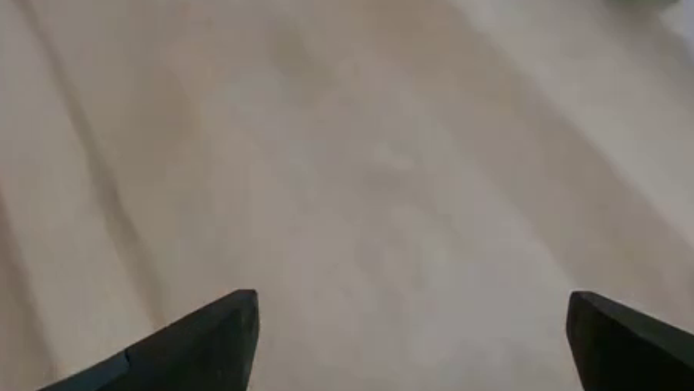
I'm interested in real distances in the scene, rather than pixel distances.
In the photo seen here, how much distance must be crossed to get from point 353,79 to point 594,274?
0.455 ft

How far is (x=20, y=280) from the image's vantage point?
0.21m

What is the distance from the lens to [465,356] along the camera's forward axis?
18.1cm

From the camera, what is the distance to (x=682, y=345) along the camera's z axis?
0.240ft

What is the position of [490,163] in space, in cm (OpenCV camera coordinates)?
(6.2, -1.4, 21.6)

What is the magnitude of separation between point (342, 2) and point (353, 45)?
0.099ft

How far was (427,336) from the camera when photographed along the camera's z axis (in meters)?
0.19

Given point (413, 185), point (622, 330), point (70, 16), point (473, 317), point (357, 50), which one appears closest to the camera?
point (622, 330)

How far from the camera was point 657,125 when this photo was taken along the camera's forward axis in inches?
8.47

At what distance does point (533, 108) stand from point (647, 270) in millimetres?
85

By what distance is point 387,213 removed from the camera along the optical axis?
21.1 cm

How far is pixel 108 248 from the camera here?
0.713 feet

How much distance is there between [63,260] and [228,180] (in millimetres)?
78

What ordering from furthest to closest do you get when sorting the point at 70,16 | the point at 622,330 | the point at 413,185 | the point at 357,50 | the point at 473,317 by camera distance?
the point at 70,16 > the point at 357,50 > the point at 413,185 > the point at 473,317 > the point at 622,330

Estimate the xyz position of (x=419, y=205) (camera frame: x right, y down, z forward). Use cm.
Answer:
(3.1, 0.4, 21.0)

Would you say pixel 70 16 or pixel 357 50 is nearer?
pixel 357 50

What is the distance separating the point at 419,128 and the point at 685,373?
6.69 inches

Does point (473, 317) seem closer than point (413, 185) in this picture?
Yes

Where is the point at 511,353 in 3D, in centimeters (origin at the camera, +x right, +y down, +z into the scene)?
(6.1, 5.8, 17.9)

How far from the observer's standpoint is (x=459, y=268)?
0.644 ft

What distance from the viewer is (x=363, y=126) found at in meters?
0.23

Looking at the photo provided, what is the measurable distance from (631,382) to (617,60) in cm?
19.6

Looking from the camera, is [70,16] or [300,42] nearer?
[300,42]
